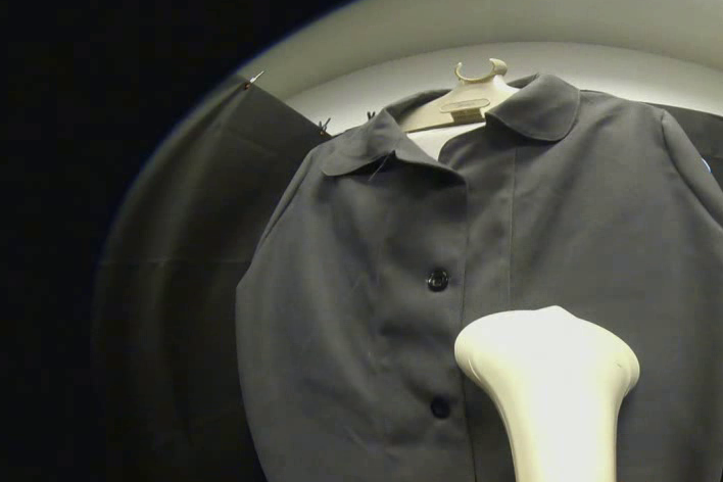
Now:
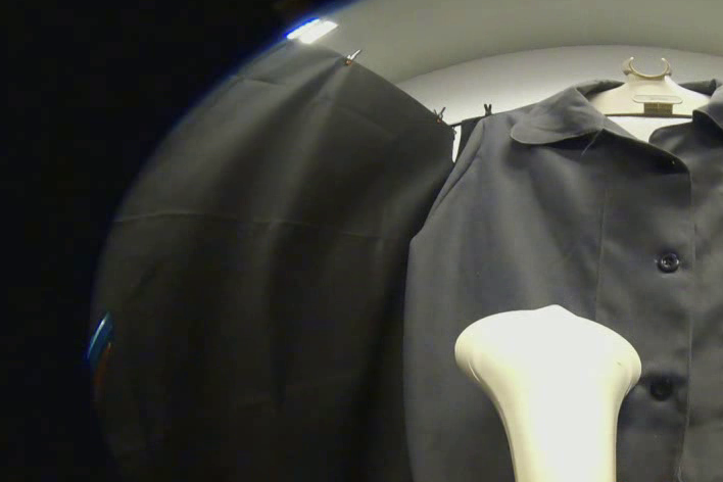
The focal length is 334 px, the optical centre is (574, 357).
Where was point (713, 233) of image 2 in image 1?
[485, 243]
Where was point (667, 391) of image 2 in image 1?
[445, 410]
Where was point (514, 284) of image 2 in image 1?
[313, 319]
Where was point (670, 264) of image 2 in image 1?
[440, 283]
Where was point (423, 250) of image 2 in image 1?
[248, 292]
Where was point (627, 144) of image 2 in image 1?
[410, 164]
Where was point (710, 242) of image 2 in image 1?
[481, 254]
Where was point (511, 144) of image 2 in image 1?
[322, 176]
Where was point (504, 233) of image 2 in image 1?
[306, 269]
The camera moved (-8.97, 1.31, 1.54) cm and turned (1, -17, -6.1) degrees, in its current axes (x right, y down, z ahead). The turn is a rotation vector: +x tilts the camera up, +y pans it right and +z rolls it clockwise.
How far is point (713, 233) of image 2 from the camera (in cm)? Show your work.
Match in image 1: (485, 243)
Lens distortion: too large to triangulate
Depth by eye: about 21.8 cm
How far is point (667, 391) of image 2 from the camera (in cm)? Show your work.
Match in image 1: (445, 410)
Lens distortion: too large to triangulate
Depth by eye: about 22.4 cm
